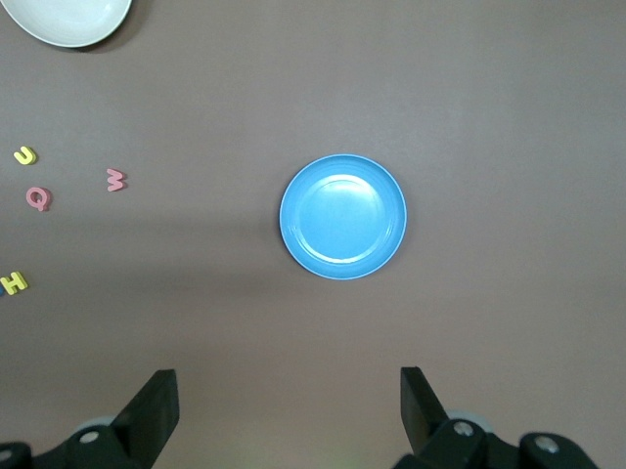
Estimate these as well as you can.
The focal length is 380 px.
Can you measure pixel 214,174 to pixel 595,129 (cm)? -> 60.6 cm.
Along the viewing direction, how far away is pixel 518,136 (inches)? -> 23.4 in.
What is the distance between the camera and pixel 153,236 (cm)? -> 61.3 cm.
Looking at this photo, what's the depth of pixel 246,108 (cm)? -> 58.3 cm.
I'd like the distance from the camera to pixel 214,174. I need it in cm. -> 59.9 cm.
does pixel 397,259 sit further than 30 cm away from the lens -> Yes.
